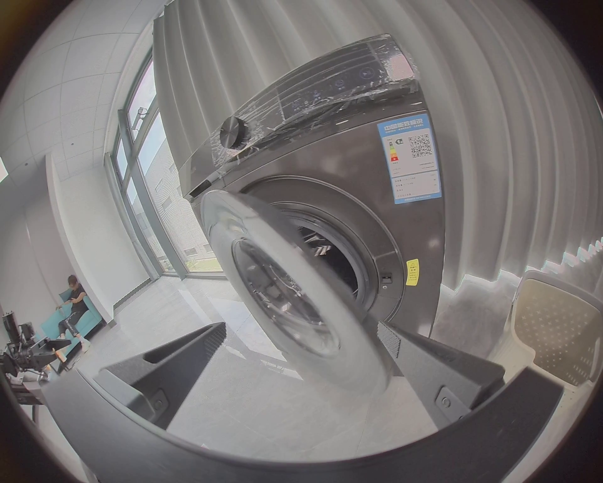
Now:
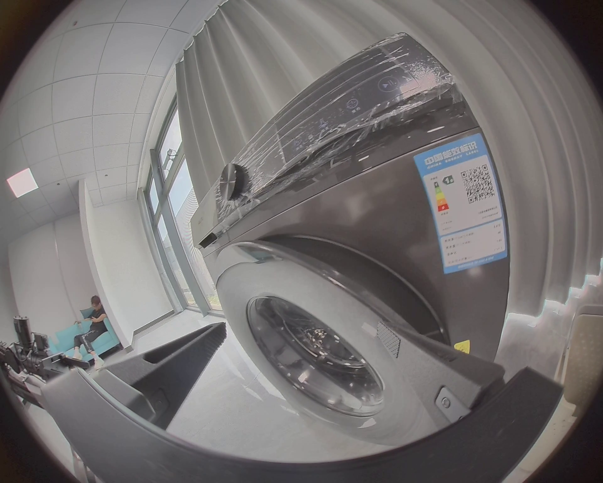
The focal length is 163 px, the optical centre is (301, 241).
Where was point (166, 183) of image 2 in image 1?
[136, 144]
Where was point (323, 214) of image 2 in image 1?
[311, 159]
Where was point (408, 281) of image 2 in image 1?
[370, 209]
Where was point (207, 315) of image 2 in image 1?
[185, 278]
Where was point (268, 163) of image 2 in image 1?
[268, 118]
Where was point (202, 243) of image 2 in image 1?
[192, 193]
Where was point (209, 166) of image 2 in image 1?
[188, 123]
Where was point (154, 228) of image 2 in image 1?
[124, 195]
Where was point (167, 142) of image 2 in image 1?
[138, 100]
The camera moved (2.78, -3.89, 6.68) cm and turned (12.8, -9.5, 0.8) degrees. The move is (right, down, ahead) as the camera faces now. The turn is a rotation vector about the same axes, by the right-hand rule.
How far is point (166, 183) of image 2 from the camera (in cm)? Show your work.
In image 1: (136, 144)
Lens distortion: too large to triangulate
Estimated depth ≈ 188.3 cm
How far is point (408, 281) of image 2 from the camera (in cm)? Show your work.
In image 1: (370, 209)
Lens distortion: too large to triangulate
Estimated depth ≈ 14.4 cm
